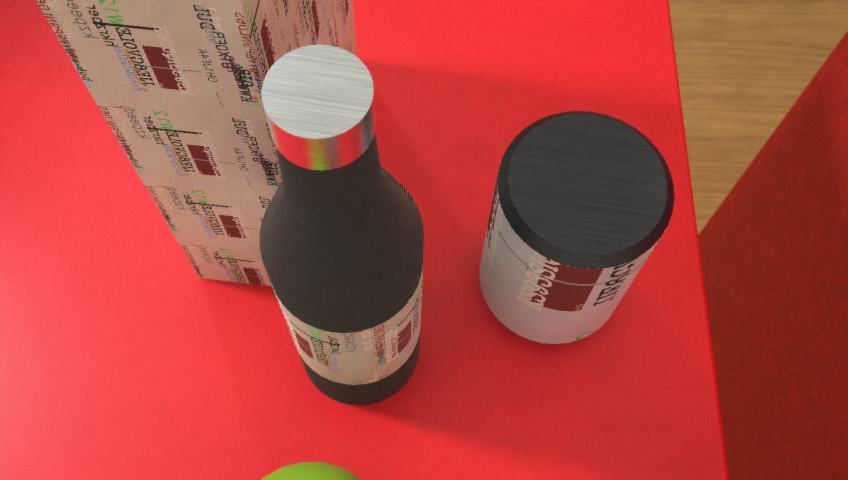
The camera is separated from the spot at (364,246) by 29 cm.
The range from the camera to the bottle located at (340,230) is 28 cm.
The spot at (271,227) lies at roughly 30 cm from the camera.
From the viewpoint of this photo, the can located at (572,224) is 35 cm away.
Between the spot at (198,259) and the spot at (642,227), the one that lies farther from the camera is the spot at (198,259).
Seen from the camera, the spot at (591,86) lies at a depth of 51 cm.
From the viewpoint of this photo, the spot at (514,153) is 37 cm away.
